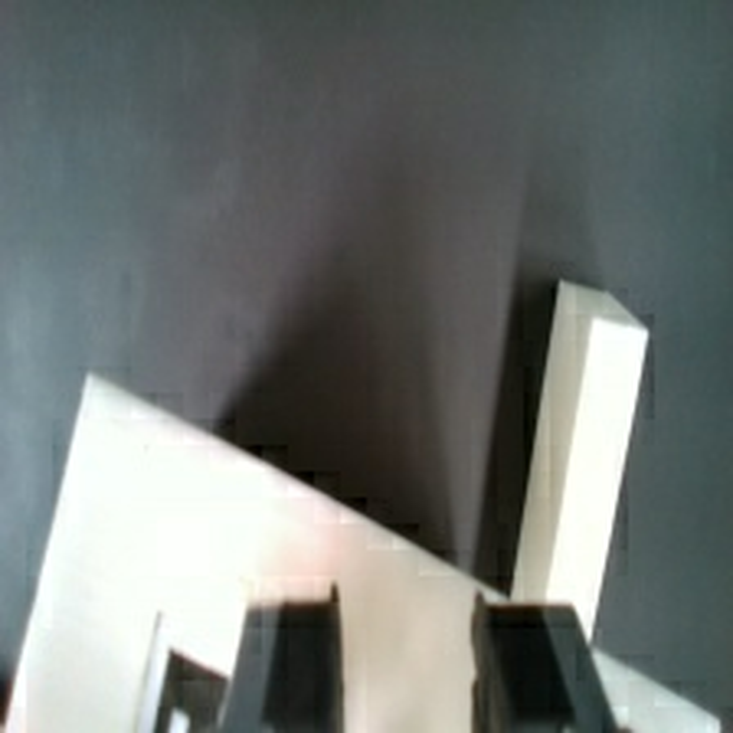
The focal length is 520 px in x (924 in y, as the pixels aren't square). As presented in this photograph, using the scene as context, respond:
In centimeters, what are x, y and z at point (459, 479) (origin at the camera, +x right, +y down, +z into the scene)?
(3.7, 2.8, 21.8)

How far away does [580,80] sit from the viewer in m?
0.19

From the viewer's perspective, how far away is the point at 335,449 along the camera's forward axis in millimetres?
214

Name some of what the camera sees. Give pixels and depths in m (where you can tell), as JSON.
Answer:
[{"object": "cabinet", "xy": [197, 541]}, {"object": "dark worktop", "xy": [296, 197], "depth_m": 0.195}, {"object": "white slab", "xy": [590, 410], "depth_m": 0.183}]

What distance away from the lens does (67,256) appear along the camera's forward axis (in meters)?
0.20

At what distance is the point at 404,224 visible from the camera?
0.20m

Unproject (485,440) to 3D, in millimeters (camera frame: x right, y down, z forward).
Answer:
(48, 19, 215)

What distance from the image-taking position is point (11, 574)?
220mm

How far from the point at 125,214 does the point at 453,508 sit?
146 mm

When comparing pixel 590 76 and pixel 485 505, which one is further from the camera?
pixel 485 505

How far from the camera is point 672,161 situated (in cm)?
19.8

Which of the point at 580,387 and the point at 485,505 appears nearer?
the point at 580,387

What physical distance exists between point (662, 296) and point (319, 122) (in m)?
0.14

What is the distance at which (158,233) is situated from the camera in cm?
19.6

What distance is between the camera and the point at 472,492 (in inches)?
8.64

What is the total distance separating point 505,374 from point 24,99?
19.0cm

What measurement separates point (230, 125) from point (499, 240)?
0.342 feet
